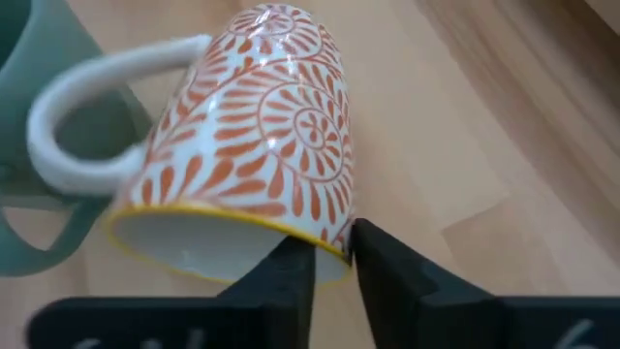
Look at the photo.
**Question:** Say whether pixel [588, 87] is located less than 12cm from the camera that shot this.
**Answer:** No.

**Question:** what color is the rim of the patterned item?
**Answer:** The rim is yellow.

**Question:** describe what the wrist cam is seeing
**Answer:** A white mug with an orange swirl and leaf-like pattern is tipped over with its opening toward the camera, and the dark gripper jaws are at its rim. A plain green cup-like item with a handle sits to the left. Everything is over a light wood surface.

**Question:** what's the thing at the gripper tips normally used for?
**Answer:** drinking hot drinks

